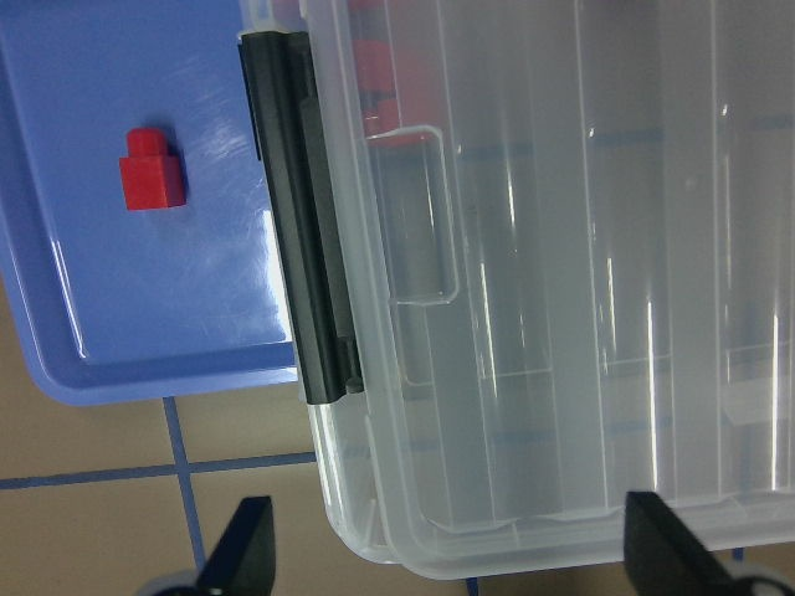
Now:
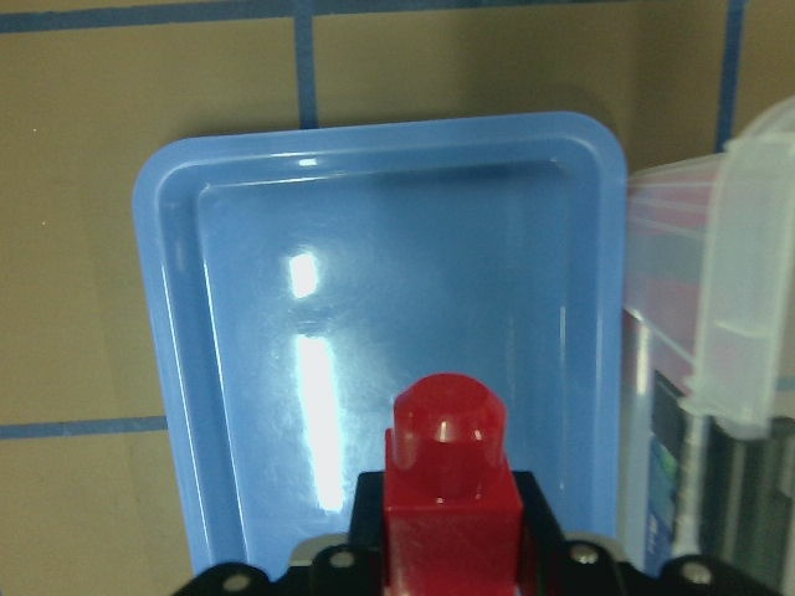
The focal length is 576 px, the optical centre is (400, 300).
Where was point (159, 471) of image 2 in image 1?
out of view
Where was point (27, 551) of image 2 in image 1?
out of view
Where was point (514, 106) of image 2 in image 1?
out of view
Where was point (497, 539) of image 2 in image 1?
moved
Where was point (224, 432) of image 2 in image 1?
[36, 206]
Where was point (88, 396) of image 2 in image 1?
out of view
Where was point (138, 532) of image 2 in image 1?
out of view
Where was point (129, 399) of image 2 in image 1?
out of view
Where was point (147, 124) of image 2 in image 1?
out of view
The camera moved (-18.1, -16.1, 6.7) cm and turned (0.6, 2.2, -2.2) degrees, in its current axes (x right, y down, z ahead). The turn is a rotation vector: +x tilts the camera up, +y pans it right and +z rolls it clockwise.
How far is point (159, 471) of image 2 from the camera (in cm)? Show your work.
Match in image 1: out of view, so can't triangulate
Estimated depth ≈ 37.0 cm
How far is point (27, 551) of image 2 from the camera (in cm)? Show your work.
Match in image 1: out of view, so can't triangulate
Estimated depth ≈ 38.0 cm
